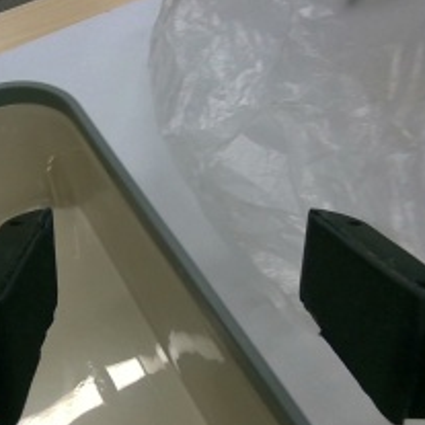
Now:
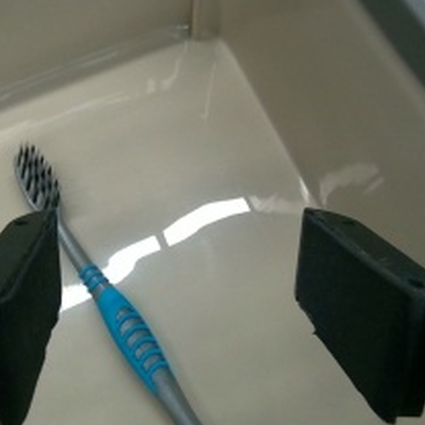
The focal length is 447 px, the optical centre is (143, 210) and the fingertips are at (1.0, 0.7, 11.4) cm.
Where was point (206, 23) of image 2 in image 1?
[64, 196]
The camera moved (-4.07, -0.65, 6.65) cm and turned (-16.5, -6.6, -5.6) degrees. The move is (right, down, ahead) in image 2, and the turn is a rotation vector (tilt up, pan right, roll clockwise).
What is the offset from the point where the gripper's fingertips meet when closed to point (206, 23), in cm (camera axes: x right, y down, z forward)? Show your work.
Same point in image 1: (64, 196)
Lens distortion: small
Without the rotation = (64, 196) rotated by (16.5, 6.6, 5.6) degrees = (122, 58)
Parallax in x = 122 − 206 = -84 px
Pixels from centre = 122 − 143 = -21 px
Depth = (focal length × move right − pixels from centre × move ahead) ÷ parallax = (447 × (-4.07) − (-21) × 6.65) ÷ (-84) = (-1819.29 − (-139.65)) ÷ (-84) = -1679.64 ÷ (-84) = 20.0 cm
Right of the camera = (x − centre x) × depth ÷ focal length = (206 − 143) × 20.0 ÷ 447 = 2.8 cm
Down from the camera = (y − centre y) × depth ÷ focal length = (23 − 210) × 20.0 ÷ 447 = -8.4 cm
Offset = (right, down, depth) − fingertips = (2.8, -8.4, 20.0) − (1.0, 0.7, 11.4) = (1.8, -9.1, 8.6) cm
Between the fingers? no
